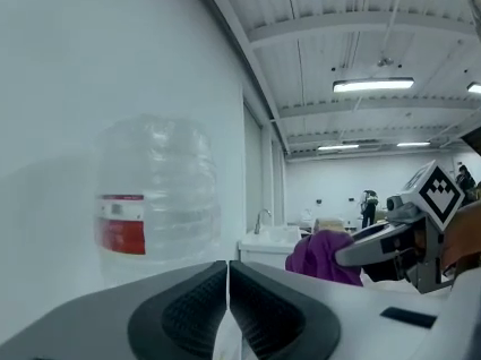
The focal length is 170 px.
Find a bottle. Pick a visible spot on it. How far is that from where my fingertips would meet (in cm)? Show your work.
Where the fingertips would meet: pixel (236, 253), depth ≈ 11.0 cm
Bottle: pixel (156, 203), depth ≈ 28.8 cm
Ahead = object depth - fingertip depth = 28.8 - 11.0 = 17.8 cm
Right of the fingertips ≈ -12.9 cm
Down from the fingertips ≈ -0.3 cm
Straight-line distance = √(ahead² + right² + down²) = √(17.8² + (-12.9)² + (-0.3)²) = 22.0 cm
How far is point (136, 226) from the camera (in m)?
0.267
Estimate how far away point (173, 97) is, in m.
0.785
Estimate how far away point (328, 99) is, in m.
2.815
